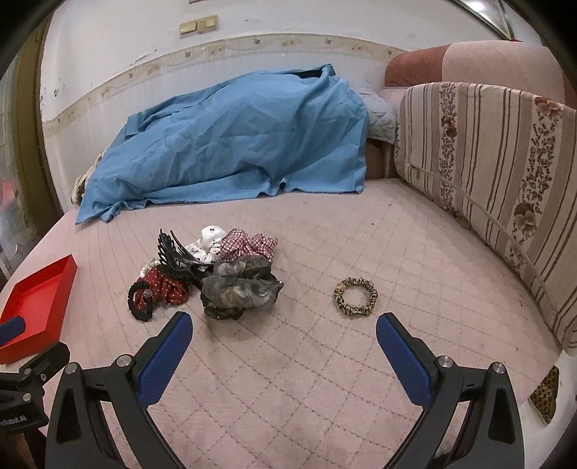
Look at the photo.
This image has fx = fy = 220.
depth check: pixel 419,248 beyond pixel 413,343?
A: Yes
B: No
A: Yes
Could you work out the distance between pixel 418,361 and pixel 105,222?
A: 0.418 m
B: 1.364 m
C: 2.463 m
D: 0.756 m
D: 0.756 m
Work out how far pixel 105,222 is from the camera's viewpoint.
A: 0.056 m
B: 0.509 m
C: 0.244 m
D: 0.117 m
B: 0.509 m
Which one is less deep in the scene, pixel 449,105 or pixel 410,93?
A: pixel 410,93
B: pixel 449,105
B: pixel 449,105
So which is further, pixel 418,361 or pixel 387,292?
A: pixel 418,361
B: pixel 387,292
B: pixel 387,292
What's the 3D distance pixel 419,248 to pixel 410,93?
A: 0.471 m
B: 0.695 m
A: 0.471 m
